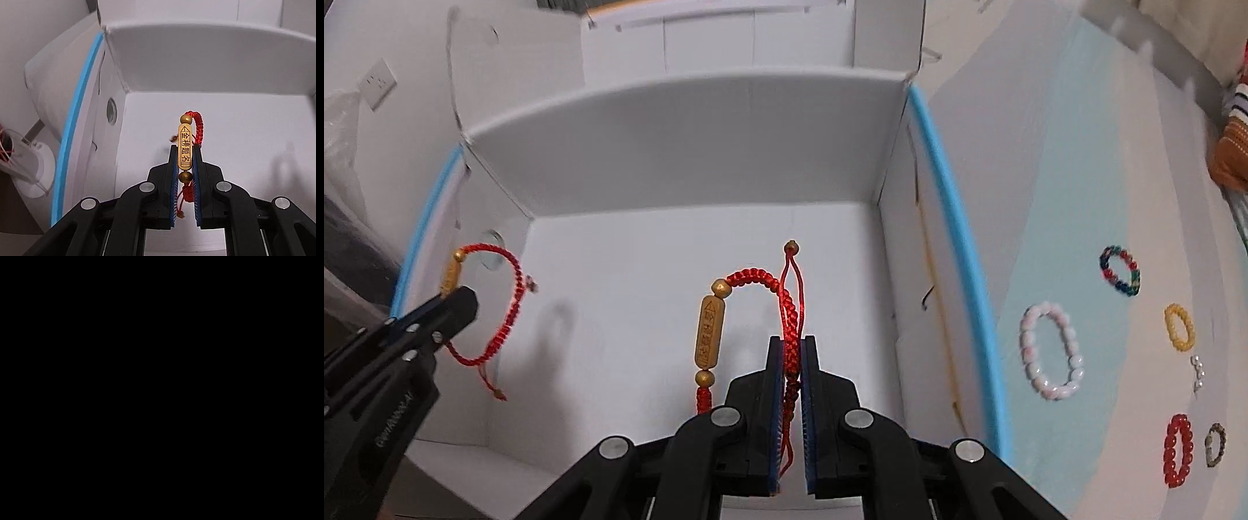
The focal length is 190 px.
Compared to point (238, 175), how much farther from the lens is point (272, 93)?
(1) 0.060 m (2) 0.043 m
(2) 0.043 m
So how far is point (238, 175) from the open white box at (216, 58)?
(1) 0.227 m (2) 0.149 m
(2) 0.149 m
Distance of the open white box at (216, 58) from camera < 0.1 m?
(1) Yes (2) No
(2) No
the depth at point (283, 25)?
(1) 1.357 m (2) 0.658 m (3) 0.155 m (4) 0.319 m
(4) 0.319 m
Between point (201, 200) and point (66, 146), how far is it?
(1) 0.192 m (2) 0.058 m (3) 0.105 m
(3) 0.105 m
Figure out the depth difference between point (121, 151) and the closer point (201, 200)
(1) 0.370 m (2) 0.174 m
(2) 0.174 m
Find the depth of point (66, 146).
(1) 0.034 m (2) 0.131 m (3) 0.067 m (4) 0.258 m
(2) 0.131 m
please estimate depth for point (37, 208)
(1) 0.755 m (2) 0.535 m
(1) 0.755 m
